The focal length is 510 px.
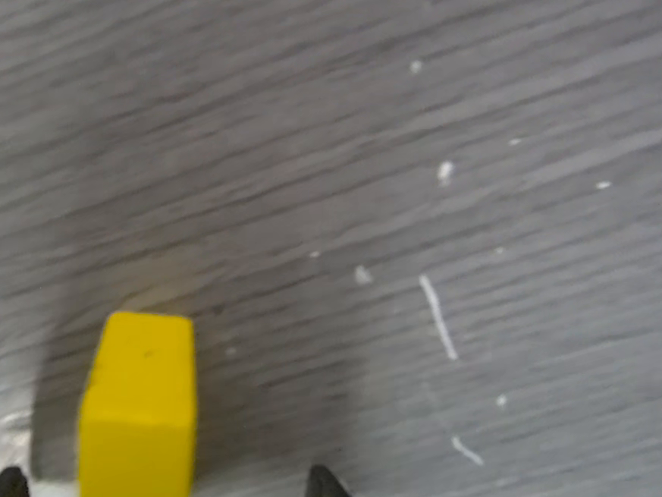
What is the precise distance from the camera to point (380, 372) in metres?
0.102

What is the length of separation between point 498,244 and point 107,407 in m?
0.069

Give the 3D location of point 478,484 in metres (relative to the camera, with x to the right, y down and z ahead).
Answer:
(0.025, 0.041, 0.113)

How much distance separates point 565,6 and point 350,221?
0.145 feet

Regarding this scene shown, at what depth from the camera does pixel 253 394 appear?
0.097 m

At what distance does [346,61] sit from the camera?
84 mm

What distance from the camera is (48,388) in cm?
8.8

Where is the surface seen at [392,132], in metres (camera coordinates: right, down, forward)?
(0.009, -0.018, 0.089)

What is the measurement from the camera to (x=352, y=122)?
87mm

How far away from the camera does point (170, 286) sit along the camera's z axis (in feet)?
0.288

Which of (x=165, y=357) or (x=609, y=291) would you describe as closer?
(x=165, y=357)

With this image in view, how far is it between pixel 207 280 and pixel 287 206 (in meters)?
0.019

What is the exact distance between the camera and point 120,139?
0.257ft

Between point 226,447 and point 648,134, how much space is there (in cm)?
8.7

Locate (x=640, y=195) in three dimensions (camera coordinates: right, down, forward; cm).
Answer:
(4.8, -0.9, 10.2)

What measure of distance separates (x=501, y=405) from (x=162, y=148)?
7.5 centimetres

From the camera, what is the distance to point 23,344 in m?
0.084

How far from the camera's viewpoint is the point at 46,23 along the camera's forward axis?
0.230 ft

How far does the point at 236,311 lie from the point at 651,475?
0.082m

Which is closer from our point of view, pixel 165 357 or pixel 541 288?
pixel 165 357
